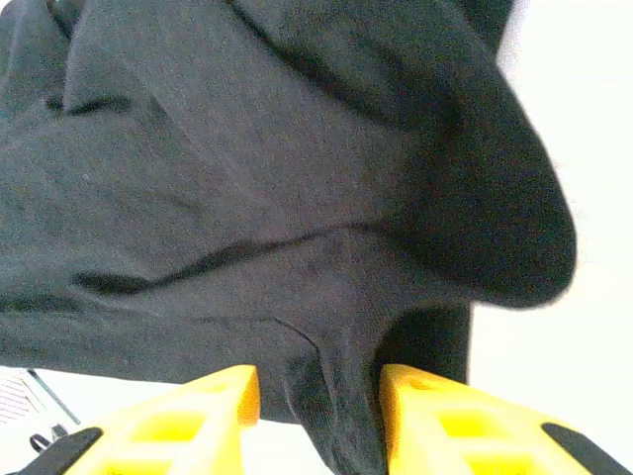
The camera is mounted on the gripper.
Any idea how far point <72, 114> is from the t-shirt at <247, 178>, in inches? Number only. 3.5
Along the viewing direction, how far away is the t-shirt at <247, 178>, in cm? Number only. 11.4
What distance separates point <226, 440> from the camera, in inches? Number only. 2.6
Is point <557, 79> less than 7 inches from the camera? yep
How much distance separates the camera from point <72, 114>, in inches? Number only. 6.0
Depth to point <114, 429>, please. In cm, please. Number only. 6.3
